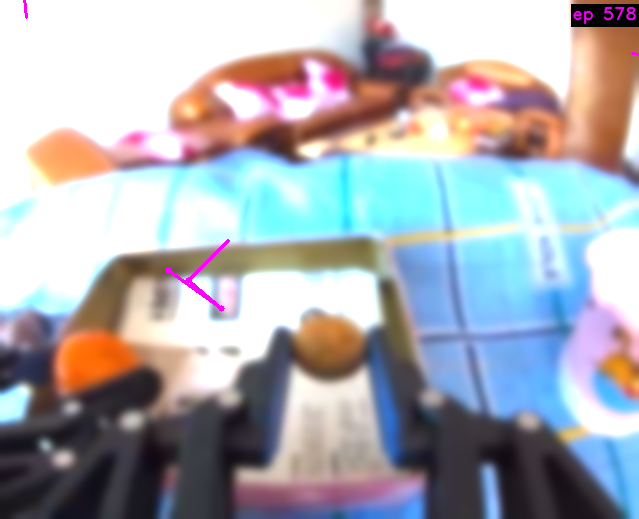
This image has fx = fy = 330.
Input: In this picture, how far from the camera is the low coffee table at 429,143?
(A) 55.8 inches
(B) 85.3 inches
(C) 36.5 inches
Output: A
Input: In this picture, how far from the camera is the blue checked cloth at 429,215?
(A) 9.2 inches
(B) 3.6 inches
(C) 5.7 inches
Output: A
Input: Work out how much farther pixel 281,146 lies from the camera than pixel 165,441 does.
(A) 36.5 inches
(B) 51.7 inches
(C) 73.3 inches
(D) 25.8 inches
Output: C
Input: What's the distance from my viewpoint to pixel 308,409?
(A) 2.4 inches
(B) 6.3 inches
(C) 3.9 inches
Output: B
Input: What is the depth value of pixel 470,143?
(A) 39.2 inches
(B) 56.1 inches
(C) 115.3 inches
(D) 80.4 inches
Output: B
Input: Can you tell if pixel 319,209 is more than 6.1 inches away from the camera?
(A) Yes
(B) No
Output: A
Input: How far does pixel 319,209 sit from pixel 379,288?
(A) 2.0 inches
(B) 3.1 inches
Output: B
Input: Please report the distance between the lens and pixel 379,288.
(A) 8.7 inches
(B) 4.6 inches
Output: A
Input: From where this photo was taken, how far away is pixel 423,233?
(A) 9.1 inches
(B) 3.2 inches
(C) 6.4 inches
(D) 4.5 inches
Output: A
